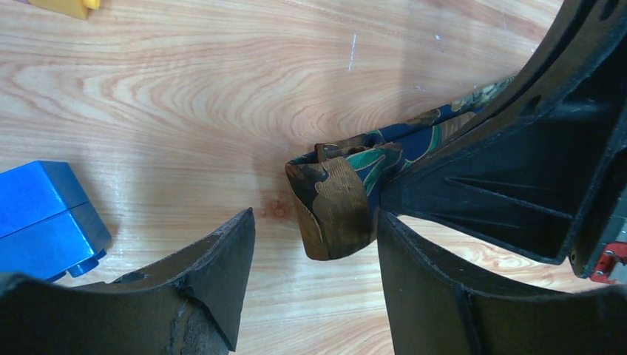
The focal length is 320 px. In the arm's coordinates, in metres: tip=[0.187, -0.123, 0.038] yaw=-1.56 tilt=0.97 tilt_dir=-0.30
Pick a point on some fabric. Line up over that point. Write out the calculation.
Fabric: at (338, 175)
Going straight down, the gripper lands at: (316, 217)
Error right in the picture ≈ 0.005 m
Error up in the picture ≈ 0.020 m
Picture right, in the arm's axes = (cos(yaw), sin(yaw)) = (cos(-1.56), sin(-1.56)) = (0.011, -1.000)
Picture up, in the arm's axes = (-sin(yaw), cos(yaw)) = (1.000, 0.011)
Move = error right · picture right + error up · picture up = 0.005 · (0.011, -1.000) + 0.020 · (1.000, 0.011) = (0.020, -0.005) m
Target = tip + move = (0.187, -0.123) + (0.020, -0.005) = (0.207, -0.128) m
Length of the move = √(0.020² + (-0.005)²) = 0.021 m
Already lined up (within 0.02 m)? 0.021 ≥ 0.02, so no
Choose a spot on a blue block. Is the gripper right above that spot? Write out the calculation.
Blue block: at (42, 191)
Going straight down, the gripper lands at: (316, 217)
Error right in the picture ≈ -0.102 m
Error up in the picture ≈ 0.012 m
Picture right, in the arm's axes = (cos(yaw), sin(yaw)) = (cos(-1.56), sin(-1.56)) = (0.011, -1.000)
Picture up, in the arm's axes = (-sin(yaw), cos(yaw)) = (1.000, 0.011)
Move = error right · picture right + error up · picture up = -0.102 · (0.011, -1.000) + 0.012 · (1.000, 0.011) = (0.011, 0.102) m
Target = tip + move = (0.187, -0.123) + (0.011, 0.102) = (0.198, -0.021) m
Length of the move = √(0.011² + 0.102²) = 0.103 m
Lined up (within 0.02 m)? 0.103 ≥ 0.02, so no
